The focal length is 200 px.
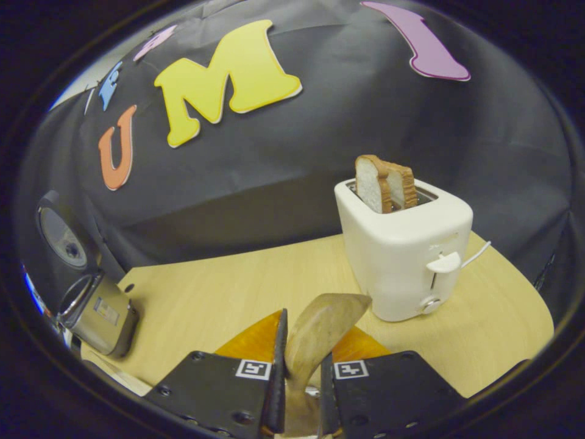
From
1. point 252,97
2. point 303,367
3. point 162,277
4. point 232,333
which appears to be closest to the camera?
point 303,367

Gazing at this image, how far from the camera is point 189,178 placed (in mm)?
427

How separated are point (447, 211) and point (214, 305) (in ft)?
1.327

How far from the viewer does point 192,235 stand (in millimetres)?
512

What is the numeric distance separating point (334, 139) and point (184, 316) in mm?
480

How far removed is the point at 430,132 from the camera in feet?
0.938

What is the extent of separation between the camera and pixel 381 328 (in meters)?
0.204

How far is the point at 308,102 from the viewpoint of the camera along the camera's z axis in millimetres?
304

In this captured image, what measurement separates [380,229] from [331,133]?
0.241 m

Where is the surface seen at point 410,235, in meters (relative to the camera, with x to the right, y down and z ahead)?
(0.104, 0.014, 0.154)

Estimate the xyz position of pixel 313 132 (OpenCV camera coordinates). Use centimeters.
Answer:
(3.6, -18.0, 33.2)

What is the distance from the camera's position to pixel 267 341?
0.296ft

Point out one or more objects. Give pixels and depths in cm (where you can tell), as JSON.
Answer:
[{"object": "white toaster", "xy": [405, 250], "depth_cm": 15.5}, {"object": "wooden spoon", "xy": [320, 332]}]

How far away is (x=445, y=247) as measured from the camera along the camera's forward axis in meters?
0.153

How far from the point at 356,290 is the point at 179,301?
1.236ft

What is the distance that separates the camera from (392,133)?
306 millimetres

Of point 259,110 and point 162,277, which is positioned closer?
point 259,110

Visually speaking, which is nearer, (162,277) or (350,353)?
(350,353)
